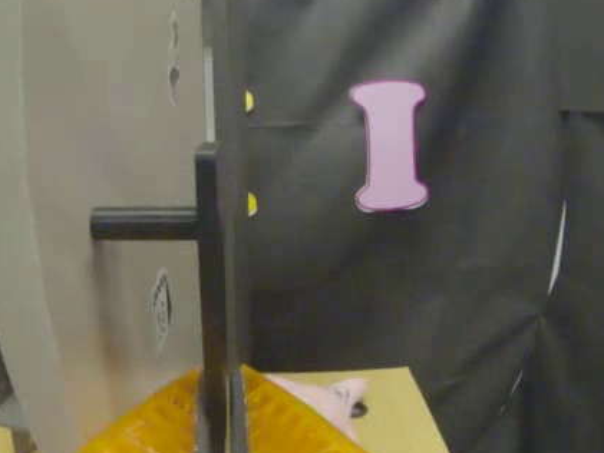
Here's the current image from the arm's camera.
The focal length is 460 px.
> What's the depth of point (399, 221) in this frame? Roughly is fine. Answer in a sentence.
It's roughly 1020 mm from the lens.
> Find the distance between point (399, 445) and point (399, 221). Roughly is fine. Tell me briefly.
Around 543 mm.
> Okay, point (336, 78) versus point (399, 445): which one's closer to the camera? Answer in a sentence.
Point (399, 445) is in front.
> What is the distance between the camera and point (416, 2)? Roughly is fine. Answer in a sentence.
It's roughly 893 mm from the lens.
